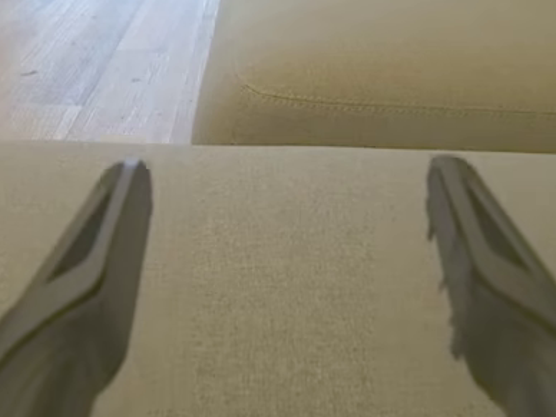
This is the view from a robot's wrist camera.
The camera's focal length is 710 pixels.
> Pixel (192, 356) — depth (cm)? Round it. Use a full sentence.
From the lens, pixel (192, 356) is about 32 cm away.
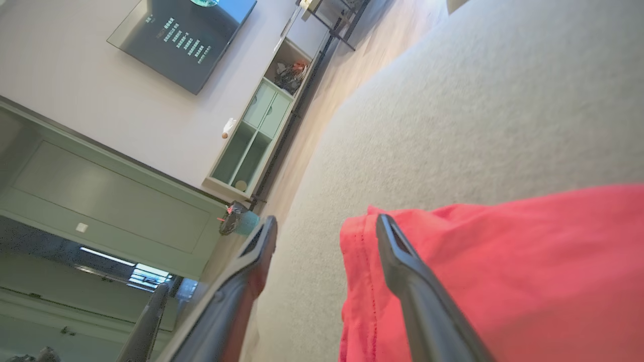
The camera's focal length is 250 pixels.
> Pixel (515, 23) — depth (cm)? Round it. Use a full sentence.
From the lens, pixel (515, 23) is about 20 cm away.
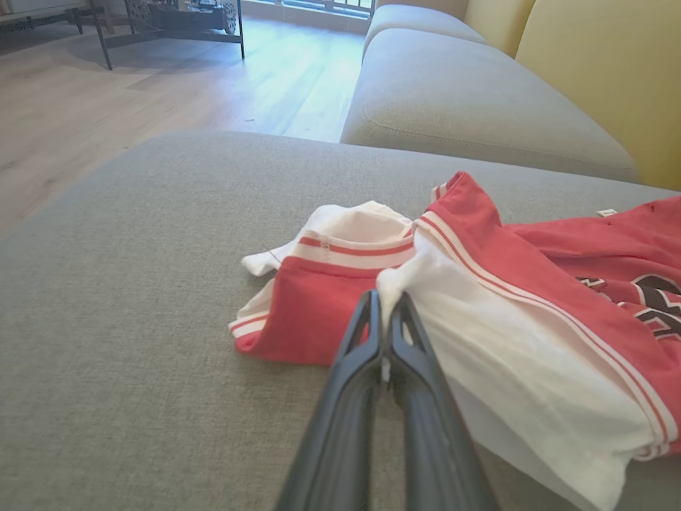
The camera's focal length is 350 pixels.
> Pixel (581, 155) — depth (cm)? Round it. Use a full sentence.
From the lens, pixel (581, 155) is about 59 cm away.
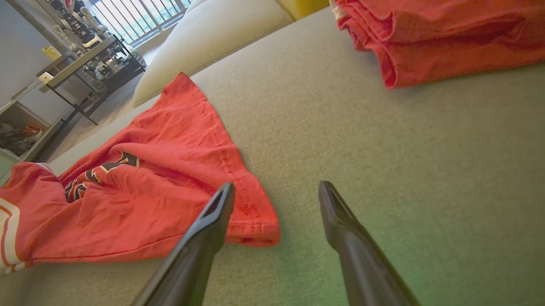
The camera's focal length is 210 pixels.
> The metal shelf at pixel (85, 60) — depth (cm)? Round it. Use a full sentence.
From the lens, the metal shelf at pixel (85, 60) is about 159 cm away.
